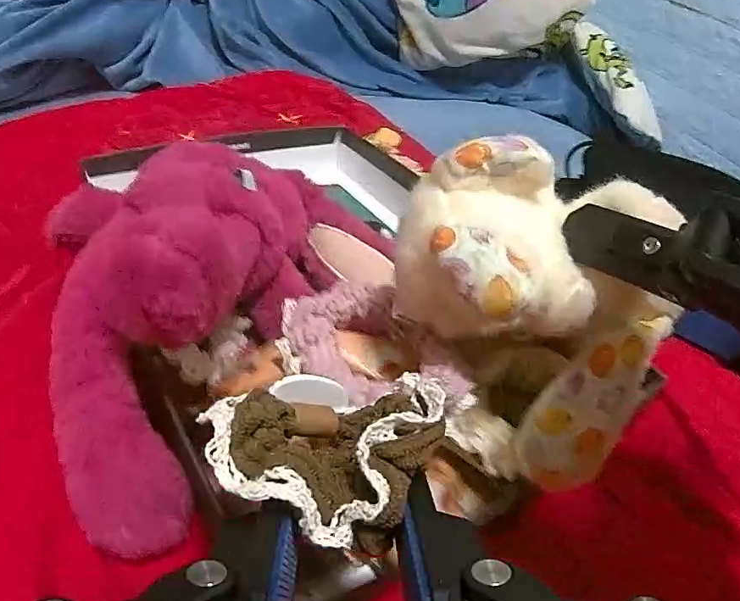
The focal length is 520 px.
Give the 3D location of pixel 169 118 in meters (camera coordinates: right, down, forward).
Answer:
(-0.205, -0.193, 0.489)

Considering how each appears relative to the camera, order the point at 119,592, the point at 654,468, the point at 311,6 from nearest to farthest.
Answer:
the point at 119,592
the point at 654,468
the point at 311,6

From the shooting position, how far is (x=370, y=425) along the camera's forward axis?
110 mm

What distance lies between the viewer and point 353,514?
0.092 metres

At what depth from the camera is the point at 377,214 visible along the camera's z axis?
371 mm

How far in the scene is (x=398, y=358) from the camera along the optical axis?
171 mm

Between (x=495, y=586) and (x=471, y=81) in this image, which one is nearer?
(x=495, y=586)

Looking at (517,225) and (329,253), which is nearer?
(517,225)

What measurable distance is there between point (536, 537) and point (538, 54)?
84.7cm

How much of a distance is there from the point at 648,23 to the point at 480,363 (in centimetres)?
97.1

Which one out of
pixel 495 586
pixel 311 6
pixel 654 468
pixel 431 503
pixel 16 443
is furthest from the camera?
pixel 311 6

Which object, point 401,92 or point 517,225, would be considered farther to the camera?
point 401,92

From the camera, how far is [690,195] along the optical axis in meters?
0.439

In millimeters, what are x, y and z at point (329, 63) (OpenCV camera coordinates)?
(-57, -353, 713)

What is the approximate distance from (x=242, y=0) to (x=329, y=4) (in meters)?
0.135

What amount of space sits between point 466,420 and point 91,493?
0.124 meters

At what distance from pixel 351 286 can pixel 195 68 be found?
560 millimetres

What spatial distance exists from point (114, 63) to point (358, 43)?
366 millimetres

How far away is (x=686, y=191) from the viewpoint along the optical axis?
444 millimetres

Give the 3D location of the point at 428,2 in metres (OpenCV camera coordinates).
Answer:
(0.095, -0.464, 0.708)

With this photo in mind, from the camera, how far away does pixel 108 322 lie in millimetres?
155

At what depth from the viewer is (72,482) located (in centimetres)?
13.8

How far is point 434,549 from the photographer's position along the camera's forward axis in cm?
8.0
